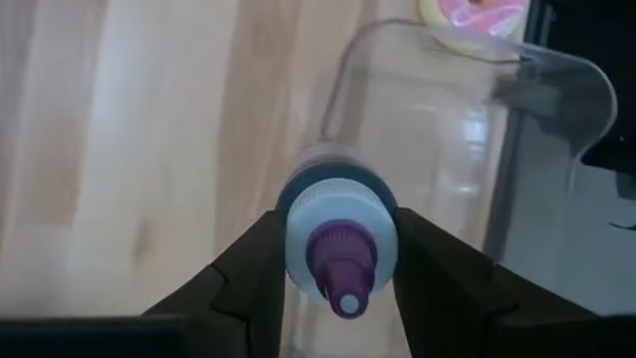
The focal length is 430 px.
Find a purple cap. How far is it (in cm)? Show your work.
Location: (342, 248)
Endpoints: (341, 220), (341, 316)
Size in pixels = 316 − 220 = 96 px
True size ≈ 2.1 cm
Depth = focal length × true size / size in pixels = 430 × 2.1 / 96 = 9.4 cm
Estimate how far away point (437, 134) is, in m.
0.347
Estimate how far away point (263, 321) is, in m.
0.068
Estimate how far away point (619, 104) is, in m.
0.617
